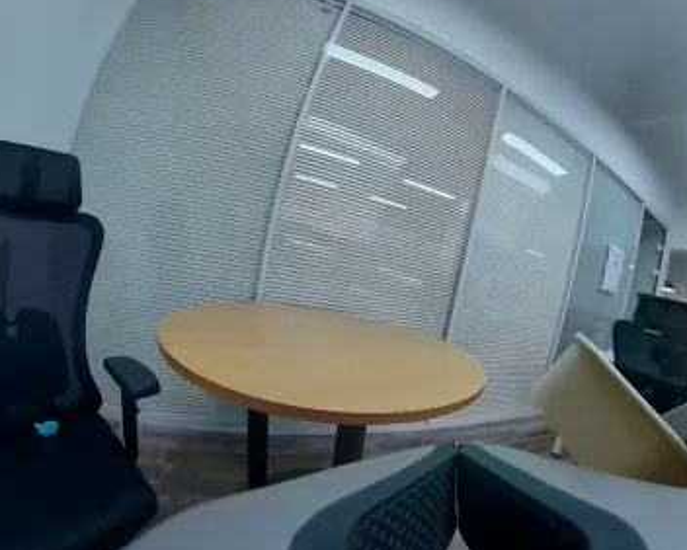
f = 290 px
The spot at (354, 147) appears at a camera distance of 5 ft.
The range from the camera to the spot at (293, 182) is 5 ft.
Looking at the container @ (621, 420) and the spot at (461, 213), the camera sits closer to the container @ (621, 420).
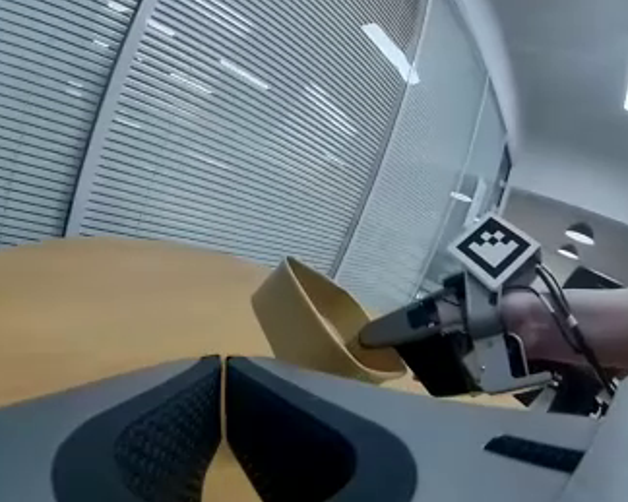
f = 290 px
The spot at (4, 97) appears at a camera distance of 1 ft.
The range from the camera to the spot at (351, 16) is 3 ft.
Looking at the spot at (254, 140) and the spot at (45, 28), the camera sits closer to the spot at (45, 28).
